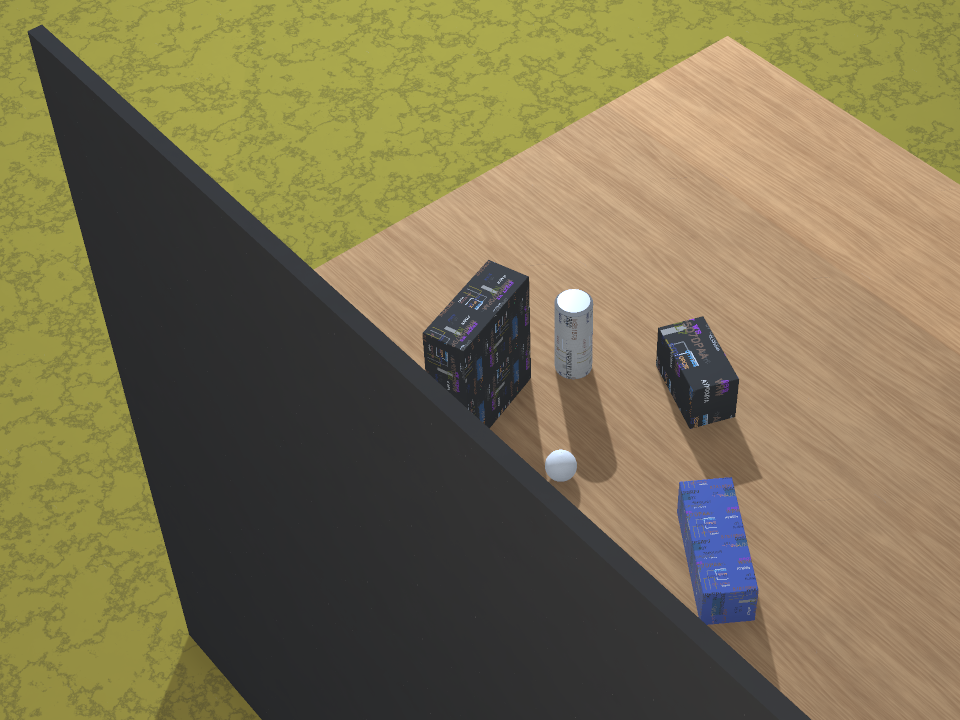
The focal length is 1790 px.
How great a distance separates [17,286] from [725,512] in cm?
188.8

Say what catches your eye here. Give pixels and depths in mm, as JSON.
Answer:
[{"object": "can", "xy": [573, 333], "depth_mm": 2451}, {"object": "box", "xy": [717, 551], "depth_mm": 2230}]

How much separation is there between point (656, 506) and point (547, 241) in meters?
0.532

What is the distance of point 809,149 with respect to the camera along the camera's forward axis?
2.844 meters

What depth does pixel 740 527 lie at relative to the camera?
88.75 inches

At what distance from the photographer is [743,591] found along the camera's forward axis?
7.178 ft

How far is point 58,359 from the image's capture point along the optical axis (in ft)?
11.475

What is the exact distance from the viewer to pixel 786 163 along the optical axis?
2.823 metres

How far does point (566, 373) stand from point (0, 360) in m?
1.449

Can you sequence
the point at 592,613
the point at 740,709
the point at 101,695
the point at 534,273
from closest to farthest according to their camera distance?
1. the point at 740,709
2. the point at 592,613
3. the point at 534,273
4. the point at 101,695

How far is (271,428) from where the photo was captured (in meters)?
2.131

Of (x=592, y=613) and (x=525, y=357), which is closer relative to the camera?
(x=592, y=613)

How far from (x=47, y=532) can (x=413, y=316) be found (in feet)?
3.183

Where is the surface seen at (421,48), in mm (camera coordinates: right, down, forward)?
(-135, -720, 4137)

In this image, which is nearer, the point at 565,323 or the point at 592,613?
the point at 592,613

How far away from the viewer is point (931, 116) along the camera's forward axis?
3909mm

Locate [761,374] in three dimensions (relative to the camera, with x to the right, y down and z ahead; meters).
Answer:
(0.396, 0.020, 2.518)

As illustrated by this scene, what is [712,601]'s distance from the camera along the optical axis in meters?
2.197
